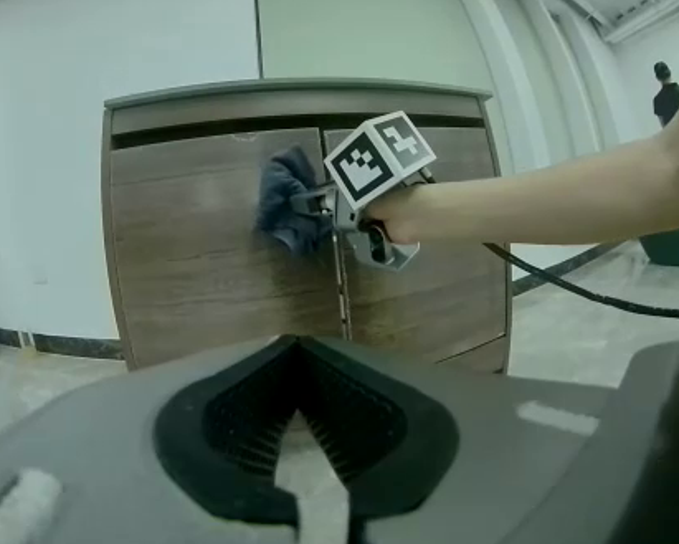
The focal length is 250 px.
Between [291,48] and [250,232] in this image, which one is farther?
[291,48]

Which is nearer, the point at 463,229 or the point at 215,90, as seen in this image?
the point at 463,229

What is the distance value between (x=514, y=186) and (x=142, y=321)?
1.699 feet

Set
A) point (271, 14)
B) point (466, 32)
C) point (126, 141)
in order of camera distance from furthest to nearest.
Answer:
1. point (466, 32)
2. point (271, 14)
3. point (126, 141)

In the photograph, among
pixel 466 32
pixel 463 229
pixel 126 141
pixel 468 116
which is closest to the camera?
pixel 463 229

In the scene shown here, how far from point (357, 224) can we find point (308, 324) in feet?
0.70

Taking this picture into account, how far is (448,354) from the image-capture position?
1.618 feet

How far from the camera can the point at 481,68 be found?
4.134ft

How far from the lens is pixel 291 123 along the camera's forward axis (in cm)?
35.0

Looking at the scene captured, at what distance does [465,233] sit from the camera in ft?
0.79

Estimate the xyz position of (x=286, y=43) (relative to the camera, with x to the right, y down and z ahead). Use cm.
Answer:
(-22.6, -116.0, 91.6)

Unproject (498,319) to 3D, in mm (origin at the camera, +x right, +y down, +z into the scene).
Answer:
(342, 113, 521)

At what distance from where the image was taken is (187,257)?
334 mm

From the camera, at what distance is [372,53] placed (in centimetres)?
104.9

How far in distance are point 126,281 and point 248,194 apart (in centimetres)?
24.6

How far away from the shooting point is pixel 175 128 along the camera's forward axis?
29.2 centimetres

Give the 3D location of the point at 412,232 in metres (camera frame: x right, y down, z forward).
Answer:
(0.077, -0.040, 0.260)

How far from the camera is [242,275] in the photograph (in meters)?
0.36

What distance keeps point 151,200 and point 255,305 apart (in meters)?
0.23

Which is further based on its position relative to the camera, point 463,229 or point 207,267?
point 207,267

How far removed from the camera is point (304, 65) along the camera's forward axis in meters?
0.97

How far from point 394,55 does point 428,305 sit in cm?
141.2

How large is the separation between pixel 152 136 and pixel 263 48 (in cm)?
109.3
